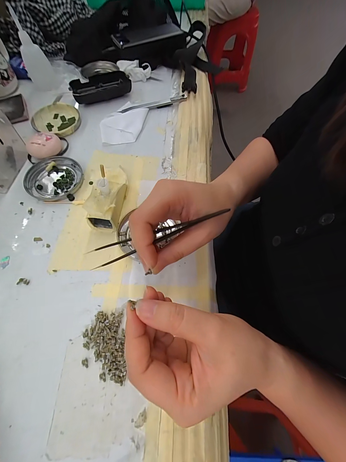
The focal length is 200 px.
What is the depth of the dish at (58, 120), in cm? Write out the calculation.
Edge pixels: (31, 119), (80, 119)
Physical size ~ 8.8 cm
Apparent size = 80 - 31 = 49 px
Depth = focal length * physical size / apparent size = 200 * 8.8 / 49 = 35.9 cm
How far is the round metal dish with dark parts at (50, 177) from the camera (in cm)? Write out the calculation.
Edge pixels: (23, 179), (83, 179)
Physical size ~ 9.0 cm
Apparent size = 83 - 23 = 60 px
Depth = focal length * physical size / apparent size = 200 * 9.0 / 60 = 30.0 cm
